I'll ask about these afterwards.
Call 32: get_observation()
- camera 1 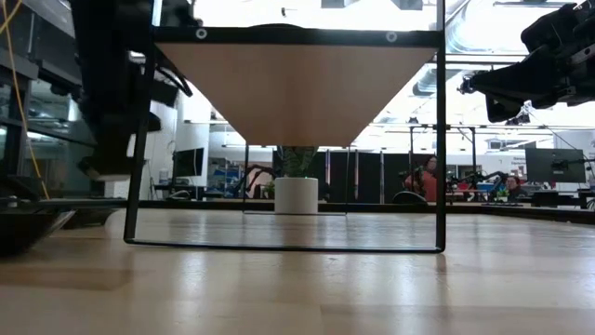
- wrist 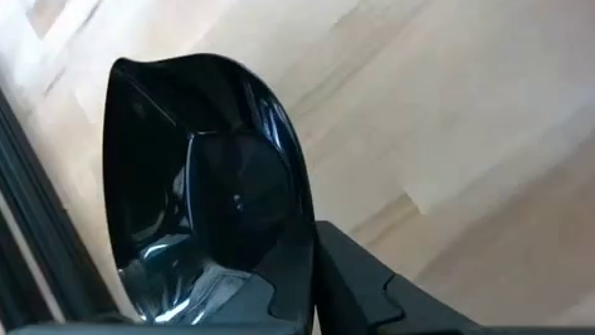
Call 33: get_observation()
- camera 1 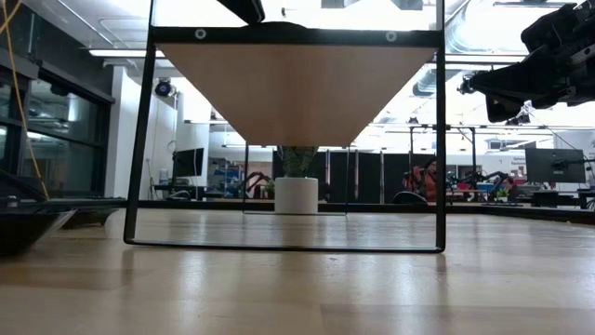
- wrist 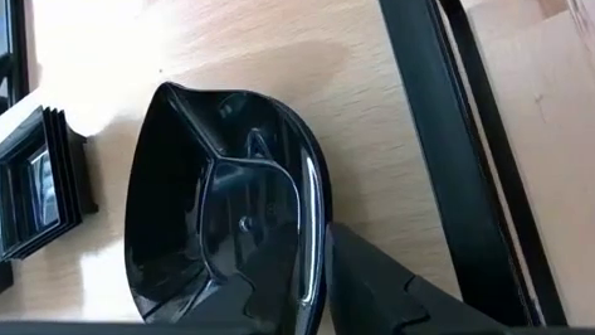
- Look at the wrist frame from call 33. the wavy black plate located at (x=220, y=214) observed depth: 6.3 in
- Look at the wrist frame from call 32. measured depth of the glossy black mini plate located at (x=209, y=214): 5.3 in
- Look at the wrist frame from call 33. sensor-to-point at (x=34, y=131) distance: 8.1 in
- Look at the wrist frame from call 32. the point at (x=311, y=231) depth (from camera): 3.9 in
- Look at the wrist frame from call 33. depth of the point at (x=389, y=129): 5.5 in
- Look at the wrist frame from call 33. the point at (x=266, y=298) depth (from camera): 2.5 in
